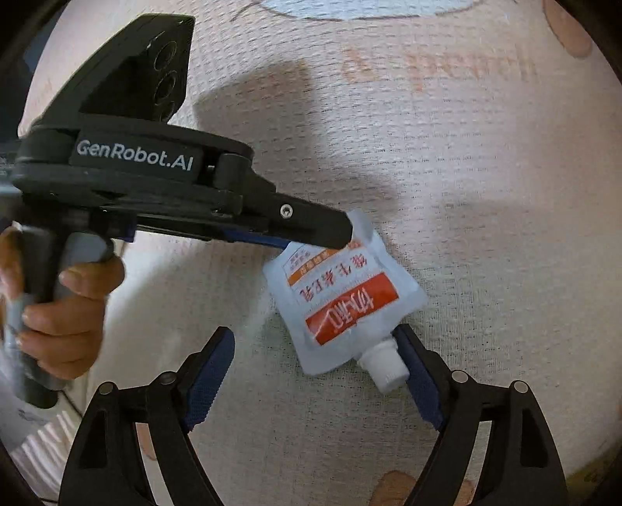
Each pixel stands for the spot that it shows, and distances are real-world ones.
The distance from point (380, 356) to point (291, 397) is 53 millimetres.
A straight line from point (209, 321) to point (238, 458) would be 94 millimetres long.
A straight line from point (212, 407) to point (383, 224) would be 153 millimetres long.
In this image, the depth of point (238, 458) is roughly 101 millimetres.
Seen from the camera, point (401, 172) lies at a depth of 128 millimetres.
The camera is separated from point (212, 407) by 121 millimetres.
